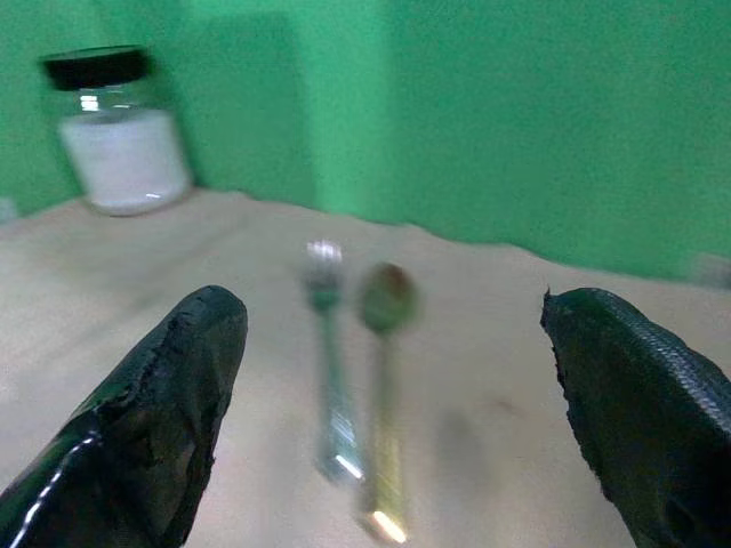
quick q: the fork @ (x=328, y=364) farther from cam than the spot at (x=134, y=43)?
no
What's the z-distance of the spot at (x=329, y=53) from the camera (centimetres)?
The spot at (x=329, y=53) sits about 35.0cm away.
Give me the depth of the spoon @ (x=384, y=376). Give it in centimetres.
I'd say 25.8cm.
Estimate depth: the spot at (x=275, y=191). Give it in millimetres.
The depth is 459mm.
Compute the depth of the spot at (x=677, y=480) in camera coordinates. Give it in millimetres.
The depth is 62mm.
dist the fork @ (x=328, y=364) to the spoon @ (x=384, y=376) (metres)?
Roughly 0.034m.
